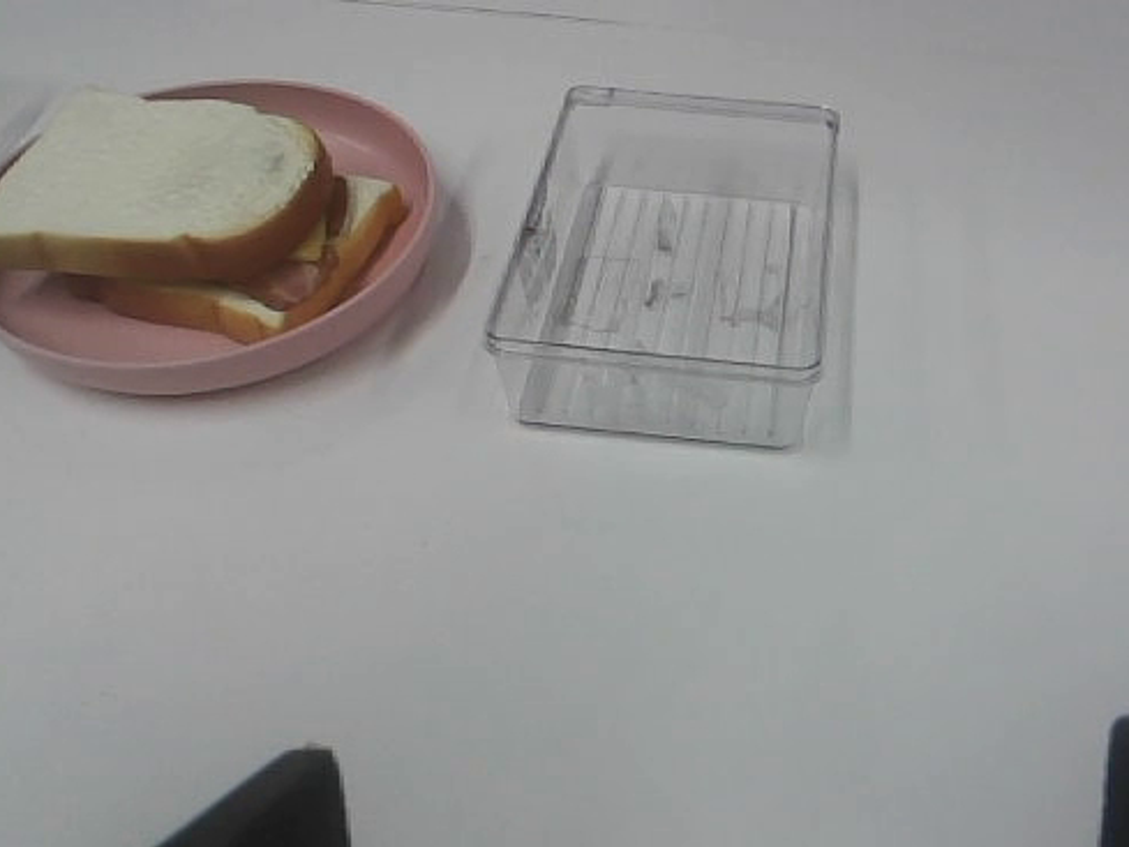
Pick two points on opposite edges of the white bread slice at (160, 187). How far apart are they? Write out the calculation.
True span ≈ 13.5 cm
Endpoints: (4, 175), (326, 201)
Span in pixels = √((326 − 4)² + (201 − 175)²) = 323 px
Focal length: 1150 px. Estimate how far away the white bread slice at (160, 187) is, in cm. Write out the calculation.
Distance = focal length × true span / span in pixels = 1150 × 13.5 / 323 = 48.1 cm
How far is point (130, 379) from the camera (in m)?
0.46
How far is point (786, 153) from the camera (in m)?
0.57
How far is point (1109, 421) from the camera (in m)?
0.50
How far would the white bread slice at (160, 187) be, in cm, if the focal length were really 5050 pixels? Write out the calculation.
Distance = focal length × true span / span in pixels = 5050 × 13.5 / 323 = 211.1 cm
